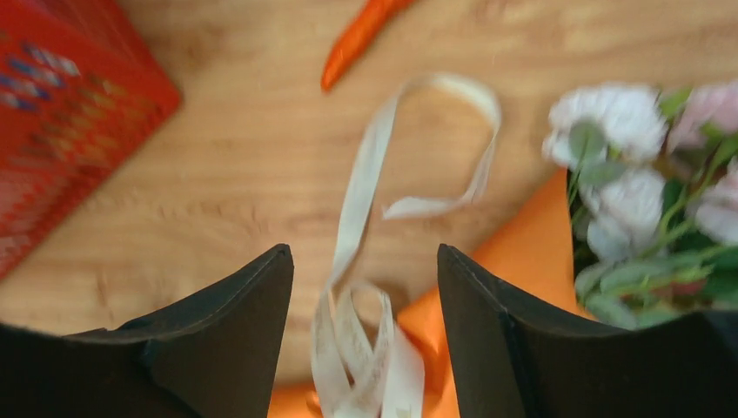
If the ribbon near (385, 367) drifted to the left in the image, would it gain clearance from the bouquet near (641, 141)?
Yes
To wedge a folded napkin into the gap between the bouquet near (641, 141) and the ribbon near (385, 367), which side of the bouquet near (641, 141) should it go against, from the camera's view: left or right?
Left
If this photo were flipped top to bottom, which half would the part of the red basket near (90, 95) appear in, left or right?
Left
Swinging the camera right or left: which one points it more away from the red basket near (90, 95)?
Right
